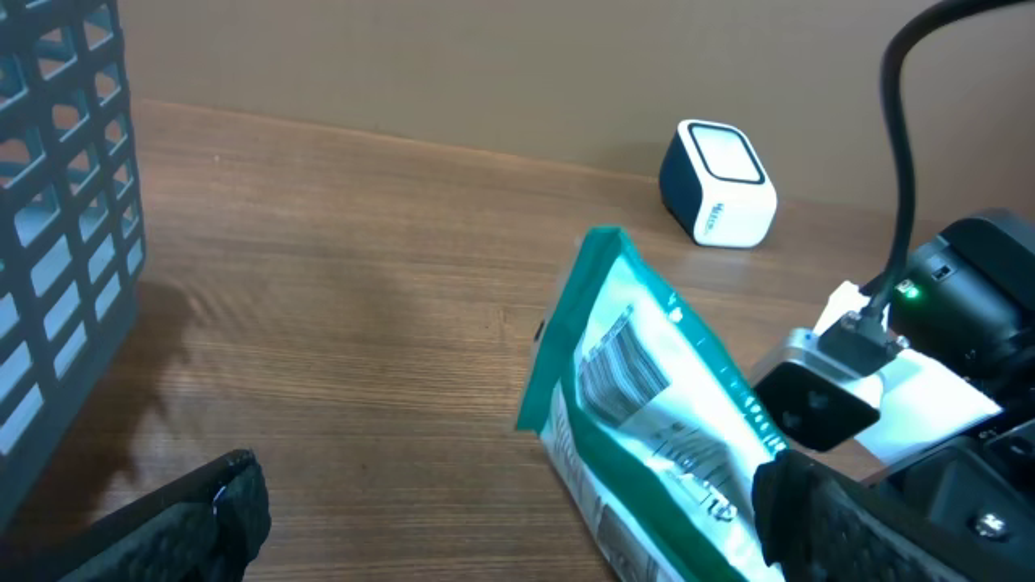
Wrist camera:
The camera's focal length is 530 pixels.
between the grey plastic basket near (x=70, y=183) and the white barcode scanner near (x=713, y=180) which is further from camera
the white barcode scanner
Estimate the white barcode scanner near (x=713, y=180)'s real width, not how big it looks in the image.
0.111 m
